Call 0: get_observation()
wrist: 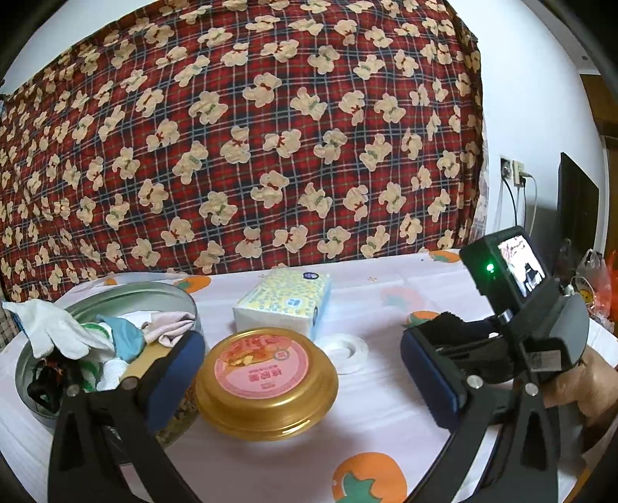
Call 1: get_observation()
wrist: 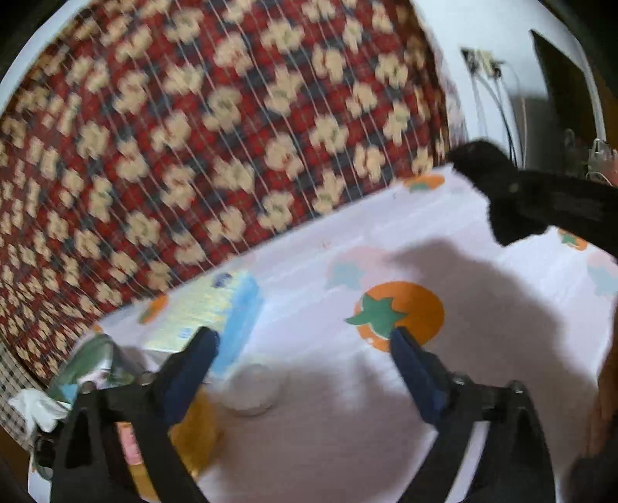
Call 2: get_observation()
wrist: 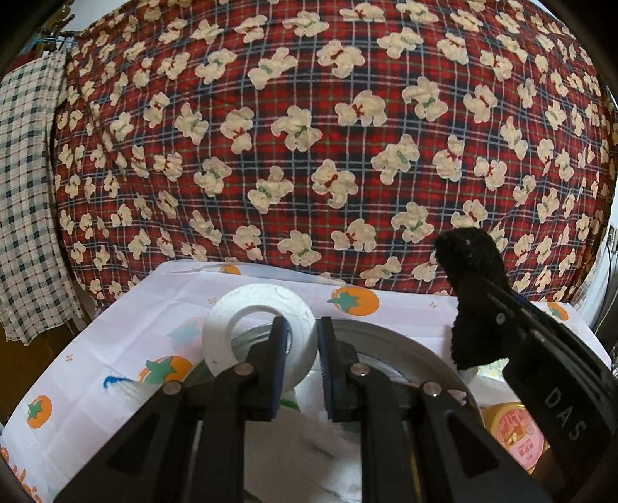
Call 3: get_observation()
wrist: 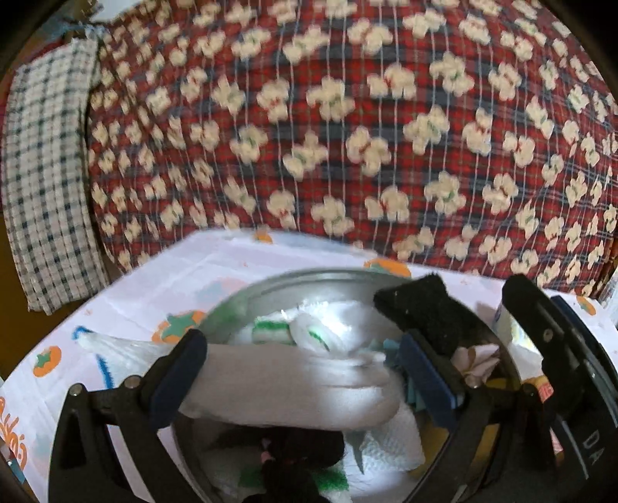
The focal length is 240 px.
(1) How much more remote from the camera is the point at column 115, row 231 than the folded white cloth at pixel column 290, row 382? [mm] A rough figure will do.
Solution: 494
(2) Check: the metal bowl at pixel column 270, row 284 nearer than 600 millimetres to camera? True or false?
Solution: true
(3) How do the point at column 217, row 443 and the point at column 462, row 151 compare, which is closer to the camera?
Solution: point at column 217, row 443
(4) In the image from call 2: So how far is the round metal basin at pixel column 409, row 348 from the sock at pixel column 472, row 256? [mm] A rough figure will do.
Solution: 159
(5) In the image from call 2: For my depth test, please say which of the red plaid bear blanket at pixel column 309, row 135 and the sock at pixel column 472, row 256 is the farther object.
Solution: red plaid bear blanket
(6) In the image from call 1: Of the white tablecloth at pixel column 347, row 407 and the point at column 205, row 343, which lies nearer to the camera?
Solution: point at column 205, row 343
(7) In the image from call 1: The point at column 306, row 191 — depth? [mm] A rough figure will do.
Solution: 420
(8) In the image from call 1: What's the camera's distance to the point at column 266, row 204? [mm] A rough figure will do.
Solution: 415
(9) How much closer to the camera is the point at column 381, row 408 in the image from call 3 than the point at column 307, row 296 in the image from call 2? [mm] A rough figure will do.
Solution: 321
